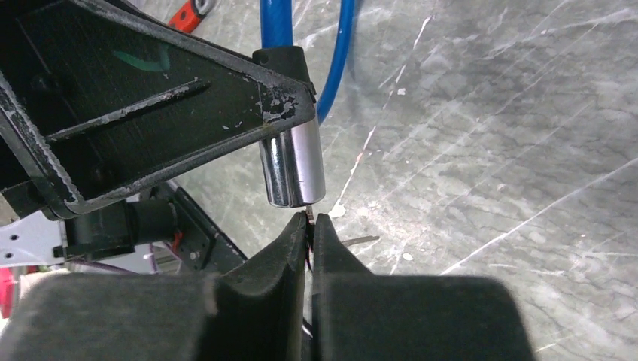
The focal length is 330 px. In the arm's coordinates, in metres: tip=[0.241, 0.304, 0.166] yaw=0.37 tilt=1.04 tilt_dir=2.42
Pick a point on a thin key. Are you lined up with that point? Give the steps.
Thin key: pixel (309, 216)
Where the gripper would land if it went straight down: (431, 202)
Gap right in the picture ≈ 0.007 m (as if seen from straight overhead; perspective puts the point's pixel left of the landing spot)
Gap up in the picture ≈ 0.002 m
Picture right, in the arm's axes = (cos(yaw), sin(yaw)) = (cos(0.37), sin(0.37)) = (0.932, 0.362)
Picture up, in the arm's axes = (-sin(yaw), cos(yaw)) = (-0.362, 0.932)
Move = gap right · picture right + gap up · picture up = 0.007 · (0.932, 0.362) + 0.002 · (-0.362, 0.932) = (0.006, 0.004) m
Target = tip + move = (0.241, 0.304) + (0.006, 0.004) = (0.247, 0.308) m
Distance to move = √(0.006² + 0.004²) = 0.007 m
Lined up (within 0.02 m)? 0.007 < 0.02, so yes
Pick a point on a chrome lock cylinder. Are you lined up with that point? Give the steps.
Chrome lock cylinder: pixel (292, 169)
Where the gripper would land if it went straight down: (431, 202)
Gap right in the picture ≈ 0.011 m (as if seen from straight overhead; perspective puts the point's pixel left of the landing spot)
Gap up in the picture ≈ 0.022 m
Picture right, in the arm's axes = (cos(yaw), sin(yaw)) = (cos(0.37), sin(0.37)) = (0.932, 0.362)
Picture up, in the arm's axes = (-sin(yaw), cos(yaw)) = (-0.362, 0.932)
Move = gap right · picture right + gap up · picture up = 0.011 · (0.932, 0.362) + 0.022 · (-0.362, 0.932) = (0.002, 0.024) m
Target = tip + move = (0.241, 0.304) + (0.002, 0.024) = (0.243, 0.328) m
Distance to move = √(0.002² + 0.024²) = 0.024 m
Lined up (within 0.02 m)? 0.024 ≥ 0.02, so no
